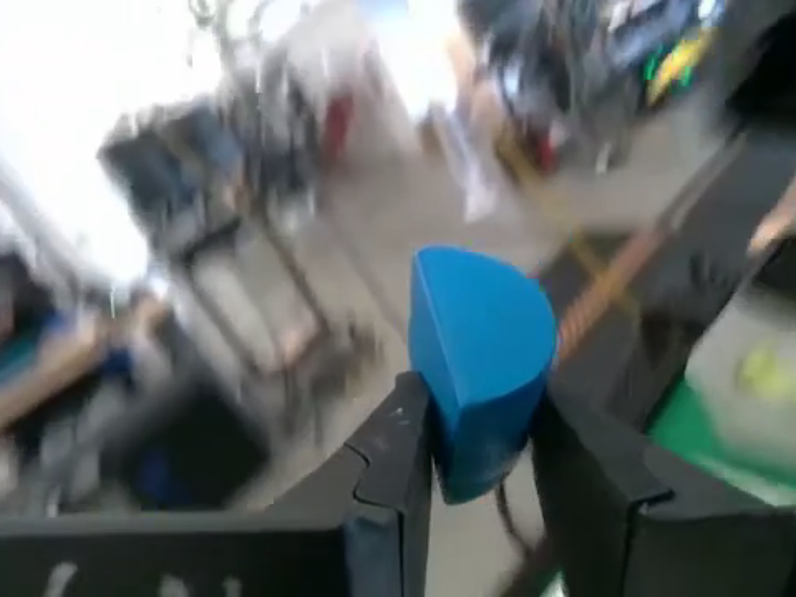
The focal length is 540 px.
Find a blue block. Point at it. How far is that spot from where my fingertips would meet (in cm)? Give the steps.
Where the fingertips would meet: at (487, 397), depth ≈ 11.0 cm
Blue block: at (473, 365), depth ≈ 8.2 cm
Ahead = object depth − fingertip depth = 8.2 − 11.0 = -2.8 cm
Right of the fingertips ≈ -0.5 cm
Down from the fingertips ≈ -1.0 cm
Total distance = √(ahead² + right² + down²) = √((-2.8)² + (-0.5)² + (-1.0)²) = 3.0 cm
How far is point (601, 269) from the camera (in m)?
2.435
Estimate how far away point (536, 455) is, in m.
0.095
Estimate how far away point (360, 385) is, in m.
2.576
